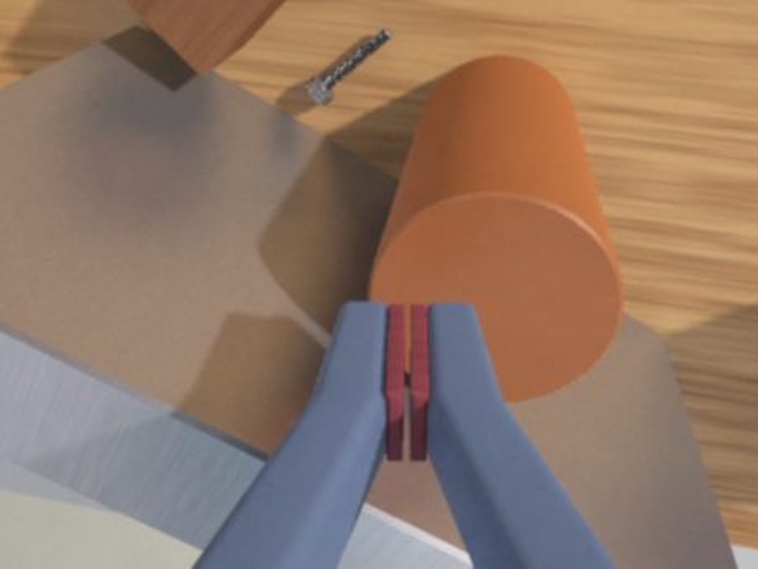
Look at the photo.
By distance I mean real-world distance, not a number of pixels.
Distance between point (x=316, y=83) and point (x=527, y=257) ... 8.5cm
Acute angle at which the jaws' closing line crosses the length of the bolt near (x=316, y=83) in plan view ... 40 degrees
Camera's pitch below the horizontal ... 57 degrees
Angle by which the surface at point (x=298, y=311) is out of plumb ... 0 degrees
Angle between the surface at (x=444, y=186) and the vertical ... 0 degrees
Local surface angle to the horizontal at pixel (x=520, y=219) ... 0 degrees
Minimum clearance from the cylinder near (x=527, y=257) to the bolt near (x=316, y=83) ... 1.5cm
